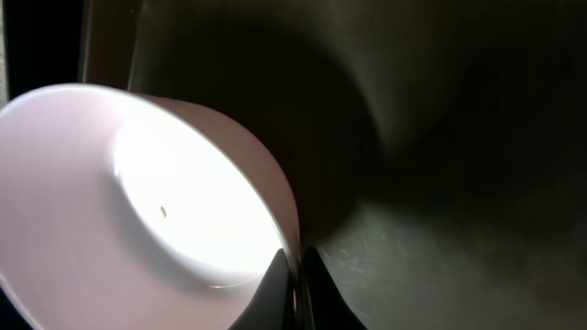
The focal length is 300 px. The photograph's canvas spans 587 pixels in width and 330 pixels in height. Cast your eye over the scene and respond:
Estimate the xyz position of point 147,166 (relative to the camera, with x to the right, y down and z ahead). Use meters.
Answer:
(-0.063, 0.001, 0.131)

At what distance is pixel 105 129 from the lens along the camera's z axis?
0.12m

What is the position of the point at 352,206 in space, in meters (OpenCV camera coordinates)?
(0.024, 0.016, 0.114)

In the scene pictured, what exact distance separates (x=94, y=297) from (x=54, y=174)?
0.06m

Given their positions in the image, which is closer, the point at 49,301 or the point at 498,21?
the point at 498,21

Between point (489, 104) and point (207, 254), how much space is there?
0.13m

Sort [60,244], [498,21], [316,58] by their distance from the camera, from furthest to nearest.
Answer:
[60,244] → [316,58] → [498,21]

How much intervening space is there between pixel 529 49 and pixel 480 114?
0.02m

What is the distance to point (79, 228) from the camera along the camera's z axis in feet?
0.43

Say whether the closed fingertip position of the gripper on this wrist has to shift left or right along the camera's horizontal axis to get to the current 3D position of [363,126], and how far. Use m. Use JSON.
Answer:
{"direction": "right", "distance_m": 0.026}

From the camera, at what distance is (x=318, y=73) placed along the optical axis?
105 millimetres

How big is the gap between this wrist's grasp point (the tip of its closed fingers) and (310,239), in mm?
31

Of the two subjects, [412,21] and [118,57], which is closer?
[412,21]

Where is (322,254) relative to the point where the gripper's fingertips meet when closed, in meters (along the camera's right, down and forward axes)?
(0.013, 0.003, 0.030)

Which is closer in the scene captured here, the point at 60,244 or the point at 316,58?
the point at 316,58

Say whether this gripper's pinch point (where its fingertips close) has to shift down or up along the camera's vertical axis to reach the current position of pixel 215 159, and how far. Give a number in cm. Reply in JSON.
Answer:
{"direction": "up", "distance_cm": 3.6}

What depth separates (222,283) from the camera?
142mm

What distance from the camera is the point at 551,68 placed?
0.261 feet

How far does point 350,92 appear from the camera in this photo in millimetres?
102

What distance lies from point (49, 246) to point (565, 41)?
0.19 meters

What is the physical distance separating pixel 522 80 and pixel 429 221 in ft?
0.17

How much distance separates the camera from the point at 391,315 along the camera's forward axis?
0.394ft

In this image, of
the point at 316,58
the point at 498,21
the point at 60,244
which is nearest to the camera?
the point at 498,21

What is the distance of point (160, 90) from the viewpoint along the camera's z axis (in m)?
0.13

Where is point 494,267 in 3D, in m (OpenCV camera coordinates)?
(0.069, 0.035, 0.099)

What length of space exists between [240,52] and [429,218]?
0.09 m

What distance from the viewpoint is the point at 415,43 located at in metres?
0.09
